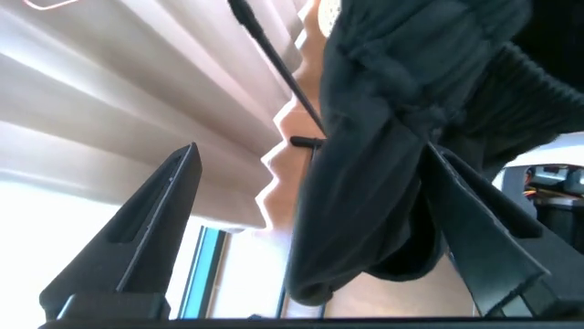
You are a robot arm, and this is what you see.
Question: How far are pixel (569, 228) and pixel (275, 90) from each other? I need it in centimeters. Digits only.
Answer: 91.7

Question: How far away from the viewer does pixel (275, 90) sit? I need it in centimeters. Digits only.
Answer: 104.5

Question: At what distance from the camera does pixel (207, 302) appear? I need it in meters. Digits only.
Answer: 1.290

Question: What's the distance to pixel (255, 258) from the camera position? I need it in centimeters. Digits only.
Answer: 126.3

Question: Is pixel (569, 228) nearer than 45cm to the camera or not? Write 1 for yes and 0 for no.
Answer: 0

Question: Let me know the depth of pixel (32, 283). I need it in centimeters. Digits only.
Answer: 70.4

